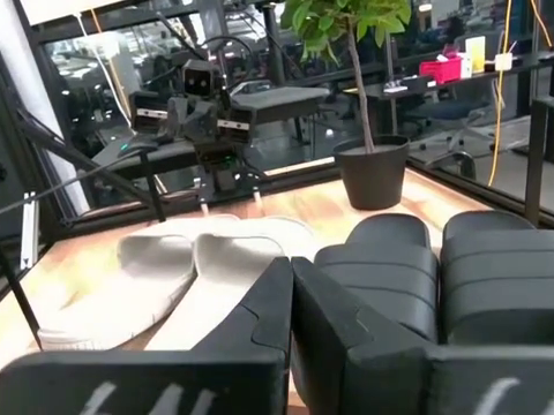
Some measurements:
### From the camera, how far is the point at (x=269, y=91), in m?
The point at (x=269, y=91) sits about 1.434 meters away.

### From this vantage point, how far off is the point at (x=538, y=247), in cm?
It's about 23.8 centimeters away.

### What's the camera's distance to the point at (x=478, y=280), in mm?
230 millimeters, roughly.

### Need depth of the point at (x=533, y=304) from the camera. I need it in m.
Depth: 0.208 meters.

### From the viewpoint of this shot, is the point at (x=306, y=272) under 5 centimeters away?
No.

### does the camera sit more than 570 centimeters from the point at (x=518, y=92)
No.

